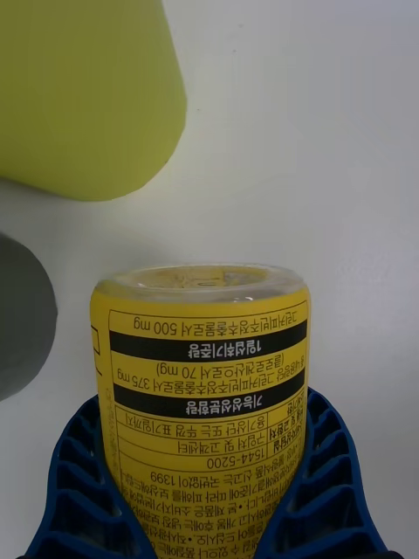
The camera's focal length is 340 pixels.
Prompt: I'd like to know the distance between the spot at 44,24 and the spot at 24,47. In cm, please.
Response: approx. 1.1 cm

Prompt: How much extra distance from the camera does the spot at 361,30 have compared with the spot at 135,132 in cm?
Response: approx. 4.6 cm

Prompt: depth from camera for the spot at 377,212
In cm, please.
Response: approx. 24.9 cm

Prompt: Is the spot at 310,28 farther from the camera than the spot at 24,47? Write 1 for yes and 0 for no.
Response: 1

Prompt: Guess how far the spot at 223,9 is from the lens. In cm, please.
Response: approx. 28.4 cm

